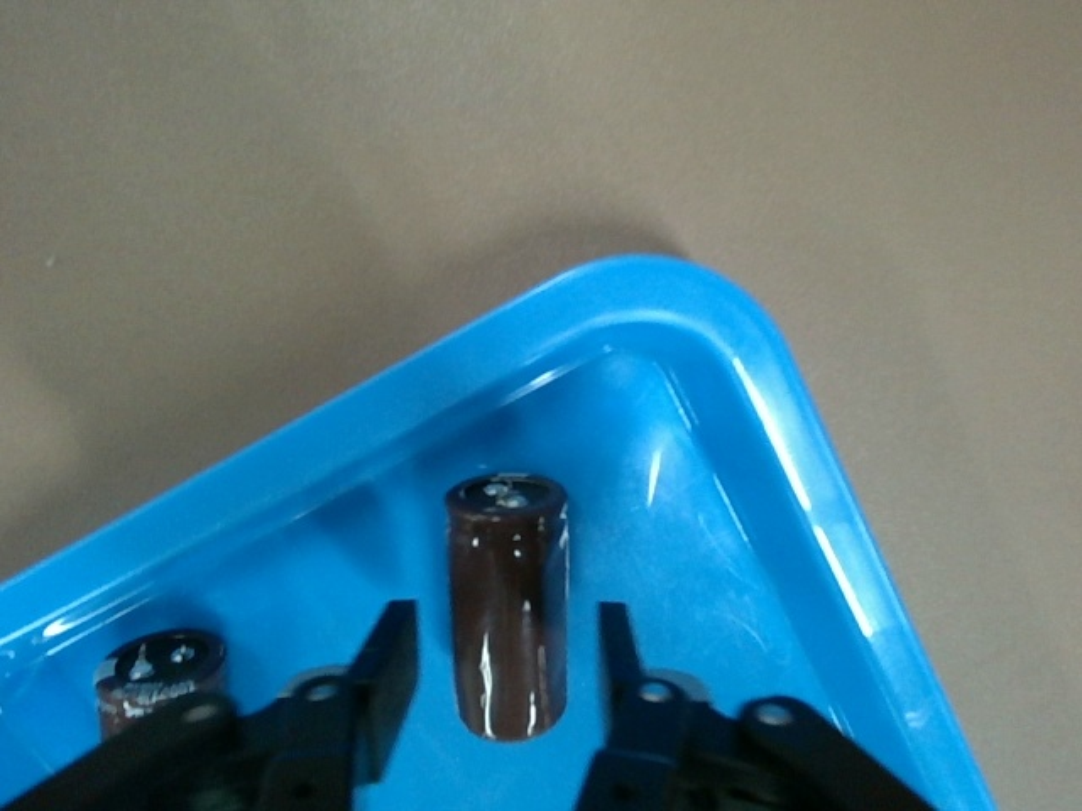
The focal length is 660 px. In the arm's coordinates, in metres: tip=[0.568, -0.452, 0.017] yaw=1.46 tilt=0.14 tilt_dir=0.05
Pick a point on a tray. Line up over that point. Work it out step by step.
Tray: pixel (633, 381)
Where the gripper would land: (505, 660)
Gap right in the picture ≈ 0.034 m
Gap up in the picture ≈ 0.068 m
Picture right, in the arm's axes = (cos(yaw), sin(yaw)) = (cos(1.46), sin(1.46)) = (0.111, 0.994)
Picture up, in the arm's axes = (-sin(yaw), cos(yaw)) = (-0.994, 0.111)
Move = gap right × picture right + gap up × picture up = 0.034 × (0.111, 0.994) + 0.068 × (-0.994, 0.111) = (-0.064, 0.041) m
Target = tip + move = (0.568, -0.452) + (-0.064, 0.041) = (0.504, -0.411) m
Distance to move = √((-0.064)² + 0.041²) = 0.076 m
Lined up before moving (within 0.02 m)? 0.076 ≥ 0.02, so no
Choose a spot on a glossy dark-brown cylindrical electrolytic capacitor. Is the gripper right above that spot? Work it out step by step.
Glossy dark-brown cylindrical electrolytic capacitor: pixel (509, 516)
Where the gripper would land: (505, 660)
Gap right in the picture ≈ 0.003 m
Gap up in the picture ≈ 0.046 m
Picture right, in the arm's axes = (cos(yaw), sin(yaw)) = (cos(1.46), sin(1.46)) = (0.111, 0.994)
Picture up, in the arm's axes = (-sin(yaw), cos(yaw)) = (-0.994, 0.111)
Move = gap right × picture right + gap up × picture up = 0.003 × (0.111, 0.994) + 0.046 × (-0.994, 0.111) = (-0.045, 0.008) m
Target = tip + move = (0.568, -0.452) + (-0.045, 0.008) = (0.523, -0.444) m
Distance to move = √((-0.045)² + 0.008²) = 0.046 m
Lined up (within 0.02 m)? 0.046 ≥ 0.02, so no
